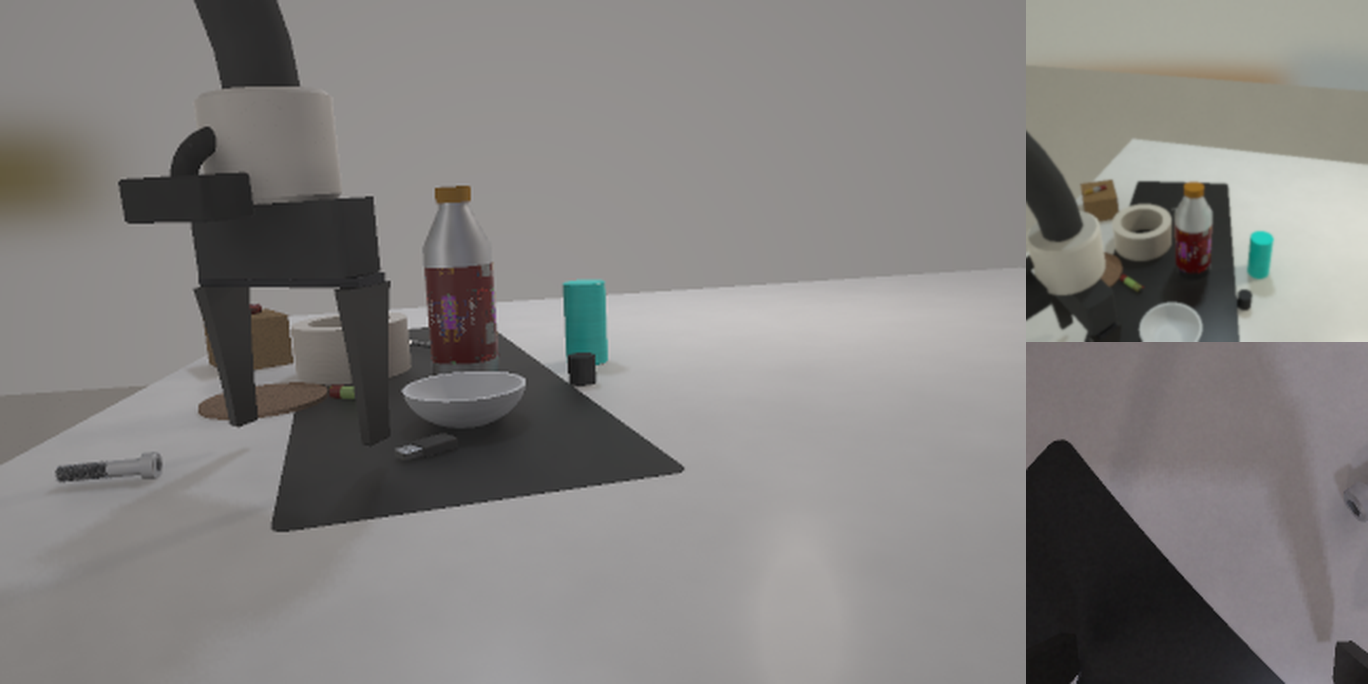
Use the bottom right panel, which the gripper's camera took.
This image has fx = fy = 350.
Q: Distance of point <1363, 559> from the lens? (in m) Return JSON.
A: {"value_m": 0.138}
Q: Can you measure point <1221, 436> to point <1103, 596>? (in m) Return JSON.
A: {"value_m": 0.084}
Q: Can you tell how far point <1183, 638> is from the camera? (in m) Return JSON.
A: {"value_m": 0.144}
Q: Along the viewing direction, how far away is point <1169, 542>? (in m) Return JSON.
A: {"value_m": 0.146}
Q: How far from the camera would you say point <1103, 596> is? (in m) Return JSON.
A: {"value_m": 0.147}
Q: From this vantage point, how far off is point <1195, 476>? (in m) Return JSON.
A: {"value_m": 0.145}
